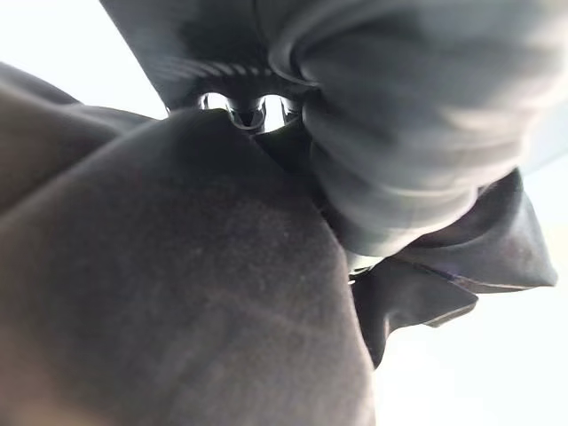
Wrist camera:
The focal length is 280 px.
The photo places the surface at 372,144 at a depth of 7 cm.
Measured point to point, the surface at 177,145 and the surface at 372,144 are 5 cm apart.
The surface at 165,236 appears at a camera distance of 6 cm.
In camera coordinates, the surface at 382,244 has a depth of 9 cm.
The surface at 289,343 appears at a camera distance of 7 cm.
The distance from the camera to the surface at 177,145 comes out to 7 cm.
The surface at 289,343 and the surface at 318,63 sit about 7 cm from each other.
